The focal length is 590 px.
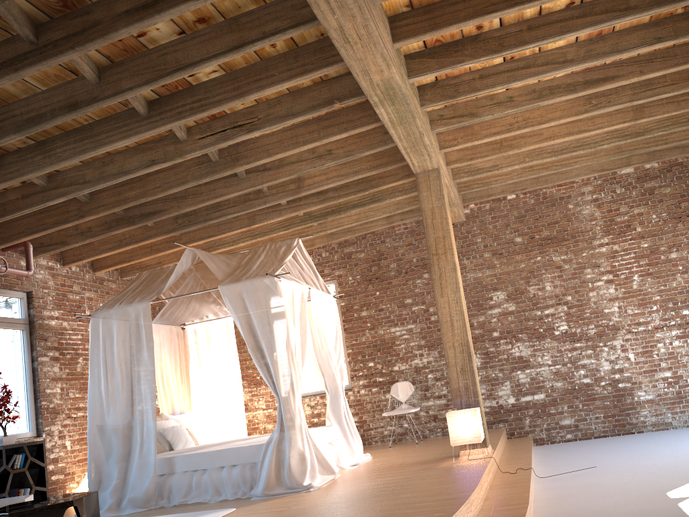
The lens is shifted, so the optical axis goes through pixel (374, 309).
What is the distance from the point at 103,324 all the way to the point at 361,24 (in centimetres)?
429

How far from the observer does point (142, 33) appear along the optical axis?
421 centimetres

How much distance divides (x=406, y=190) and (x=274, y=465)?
4.16 meters

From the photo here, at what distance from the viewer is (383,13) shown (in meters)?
4.34

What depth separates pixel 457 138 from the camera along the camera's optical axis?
22.1 ft

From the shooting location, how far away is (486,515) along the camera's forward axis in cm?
420

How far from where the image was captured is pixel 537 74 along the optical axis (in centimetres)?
538

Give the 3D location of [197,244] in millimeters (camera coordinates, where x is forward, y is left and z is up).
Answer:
(8219, 2450, 911)

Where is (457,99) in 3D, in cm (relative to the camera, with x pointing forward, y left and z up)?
(558, -77, 198)

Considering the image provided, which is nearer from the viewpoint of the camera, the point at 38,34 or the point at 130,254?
the point at 38,34

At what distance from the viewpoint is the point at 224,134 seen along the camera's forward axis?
216 inches

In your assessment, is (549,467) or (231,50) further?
(549,467)

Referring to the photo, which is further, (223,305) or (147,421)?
(223,305)

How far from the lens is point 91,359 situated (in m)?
6.32

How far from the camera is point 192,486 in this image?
5.91 m

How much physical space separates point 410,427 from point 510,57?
546 cm

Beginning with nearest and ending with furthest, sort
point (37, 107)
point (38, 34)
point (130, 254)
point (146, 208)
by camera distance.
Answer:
1. point (38, 34)
2. point (37, 107)
3. point (146, 208)
4. point (130, 254)

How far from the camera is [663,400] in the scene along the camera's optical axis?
26.6 feet

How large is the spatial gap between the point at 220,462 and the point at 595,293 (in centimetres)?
561

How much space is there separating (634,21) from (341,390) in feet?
15.9

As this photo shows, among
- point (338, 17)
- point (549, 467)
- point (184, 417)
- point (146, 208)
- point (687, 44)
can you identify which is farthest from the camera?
point (184, 417)

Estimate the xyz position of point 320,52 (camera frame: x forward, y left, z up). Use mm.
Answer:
(4670, 429, 2027)

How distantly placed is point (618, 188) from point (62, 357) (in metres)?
7.94
